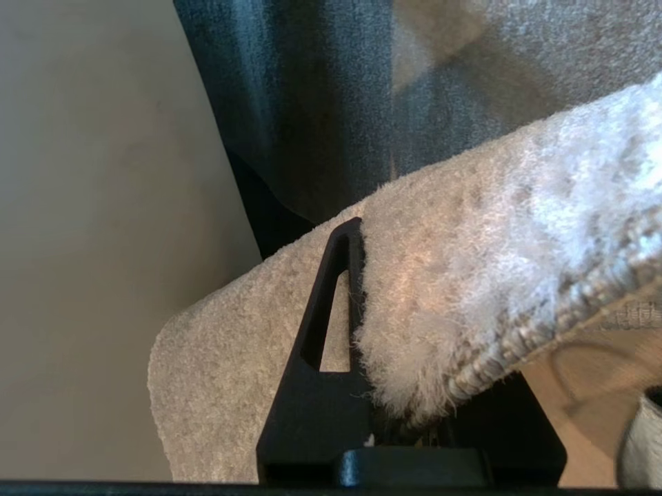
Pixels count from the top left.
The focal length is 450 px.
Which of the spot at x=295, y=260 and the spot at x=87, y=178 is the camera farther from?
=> The spot at x=87, y=178
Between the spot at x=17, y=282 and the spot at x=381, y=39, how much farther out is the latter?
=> 9 centimeters
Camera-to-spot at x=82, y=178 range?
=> 20 centimeters
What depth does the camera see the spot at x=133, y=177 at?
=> 22 centimeters
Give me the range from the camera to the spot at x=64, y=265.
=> 21 centimeters
